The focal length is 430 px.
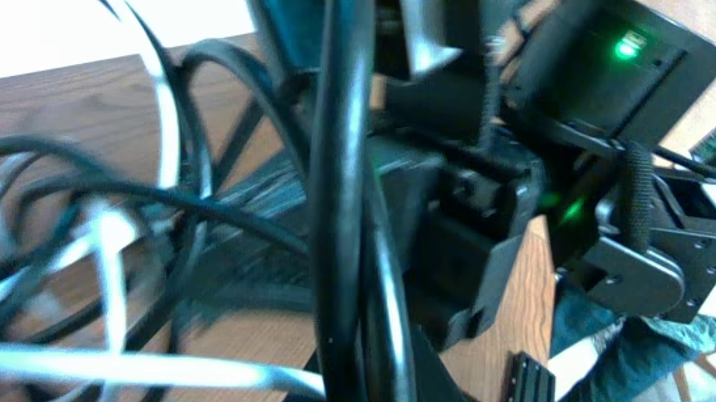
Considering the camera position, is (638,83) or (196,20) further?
(196,20)

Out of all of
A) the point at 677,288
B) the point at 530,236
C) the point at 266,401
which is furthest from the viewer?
the point at 530,236

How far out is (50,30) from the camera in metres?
0.541

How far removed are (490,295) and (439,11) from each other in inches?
3.75

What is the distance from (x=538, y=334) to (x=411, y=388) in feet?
2.252

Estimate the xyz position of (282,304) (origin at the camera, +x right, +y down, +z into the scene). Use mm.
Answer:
(-23, 32, 134)

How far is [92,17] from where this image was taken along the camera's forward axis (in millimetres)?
577

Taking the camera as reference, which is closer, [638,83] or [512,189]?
[512,189]

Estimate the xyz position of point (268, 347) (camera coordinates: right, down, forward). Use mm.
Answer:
(-92, 153, 448)

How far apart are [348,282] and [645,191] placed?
0.169 m

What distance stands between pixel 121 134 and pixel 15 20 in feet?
0.529

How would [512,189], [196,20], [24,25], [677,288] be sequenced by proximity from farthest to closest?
[196,20] > [24,25] > [677,288] > [512,189]

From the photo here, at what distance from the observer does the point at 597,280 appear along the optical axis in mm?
196

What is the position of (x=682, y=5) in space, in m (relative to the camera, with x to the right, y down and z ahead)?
(0.494, -0.297, 0.615)

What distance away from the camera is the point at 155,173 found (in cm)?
53.7

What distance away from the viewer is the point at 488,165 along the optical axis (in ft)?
0.466

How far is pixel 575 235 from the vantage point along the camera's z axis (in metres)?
0.200

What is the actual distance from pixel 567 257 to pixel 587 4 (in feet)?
0.372

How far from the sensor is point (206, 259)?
0.117 meters

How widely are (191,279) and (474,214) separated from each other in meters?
0.090

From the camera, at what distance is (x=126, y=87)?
24.37 inches

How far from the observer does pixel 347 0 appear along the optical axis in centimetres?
6.8

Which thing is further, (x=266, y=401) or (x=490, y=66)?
(x=266, y=401)
